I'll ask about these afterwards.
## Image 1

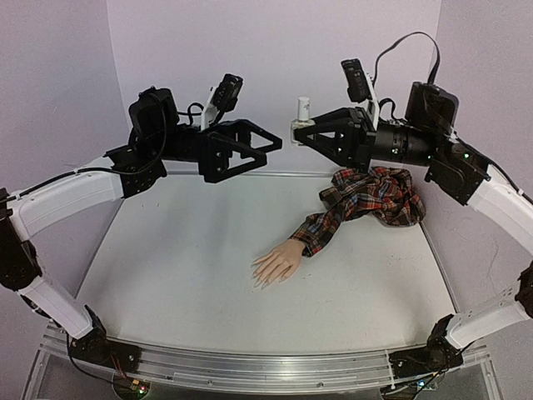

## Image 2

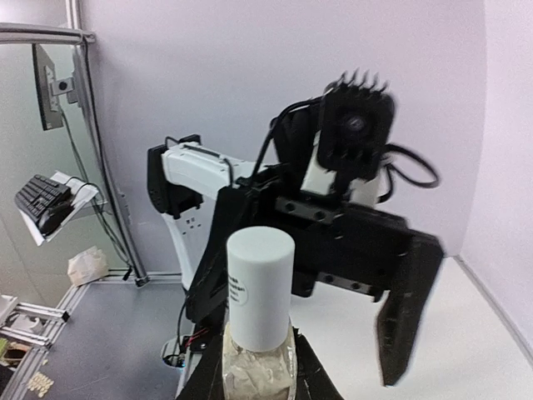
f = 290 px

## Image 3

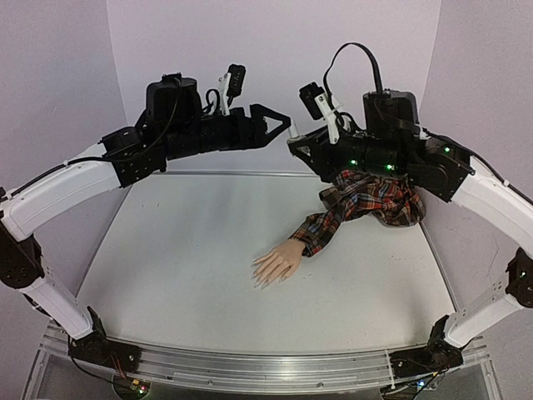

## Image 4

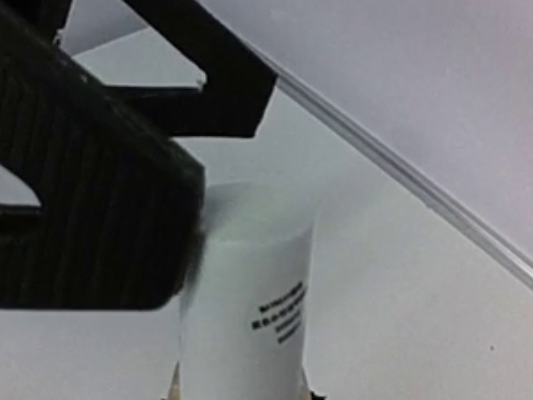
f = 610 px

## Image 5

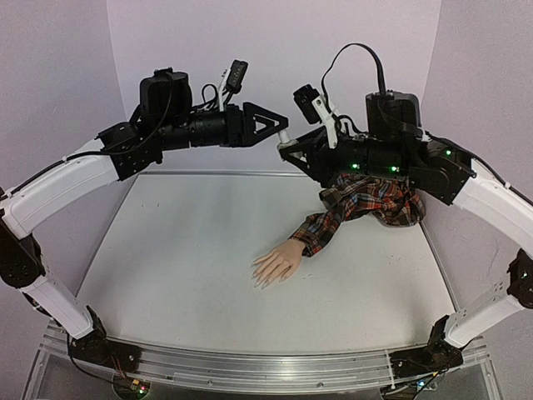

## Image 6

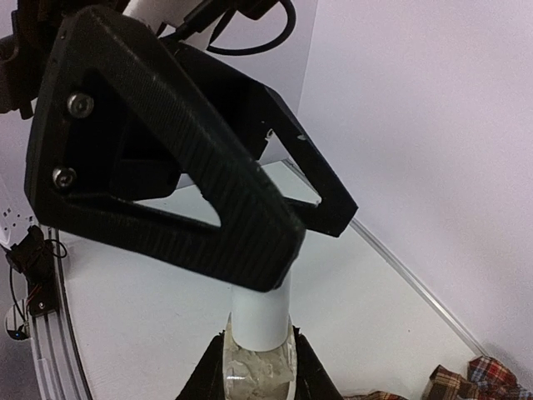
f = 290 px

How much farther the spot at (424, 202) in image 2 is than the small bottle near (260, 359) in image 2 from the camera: 66 centimetres.
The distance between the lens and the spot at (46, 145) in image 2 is 101 centimetres.
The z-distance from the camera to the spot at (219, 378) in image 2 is 7 centimetres.
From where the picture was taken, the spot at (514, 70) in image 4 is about 60 centimetres away.
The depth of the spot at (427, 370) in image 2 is 47 centimetres.
